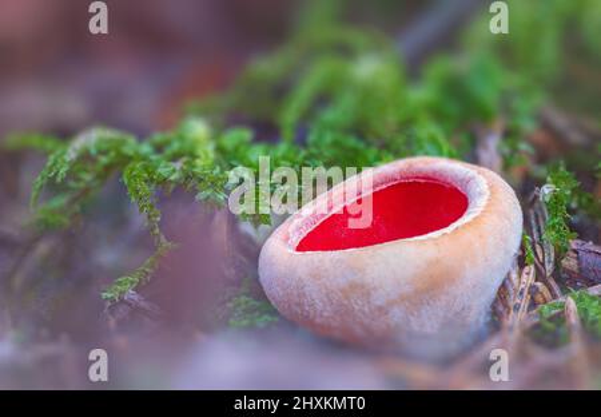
the scarlet elf cup mushroom depth from viewpoint (meters): 0.111
the surface at <333, 202> z-depth (meters): 0.130
depth at the surface at <450, 328> (meters): 0.117
the surface at <422, 316> z-depth (meters): 0.115
the surface at <127, 298> camera range (meters): 0.130
estimated 3D distance, the scarlet elf cup mushroom seen at <395, 253> to the surface at <127, 298> (meters): 0.037
